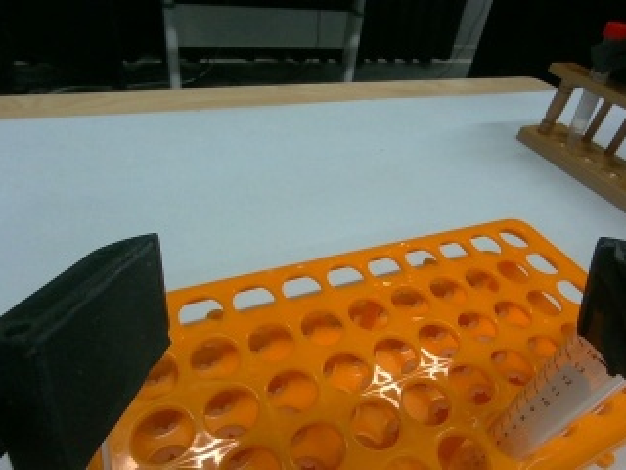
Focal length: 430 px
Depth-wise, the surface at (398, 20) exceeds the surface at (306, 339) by 218 cm.
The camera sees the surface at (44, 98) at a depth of 44 cm.
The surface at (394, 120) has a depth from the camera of 46 cm.
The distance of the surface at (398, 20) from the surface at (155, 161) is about 238 cm.
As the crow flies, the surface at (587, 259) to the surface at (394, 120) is 24 cm.
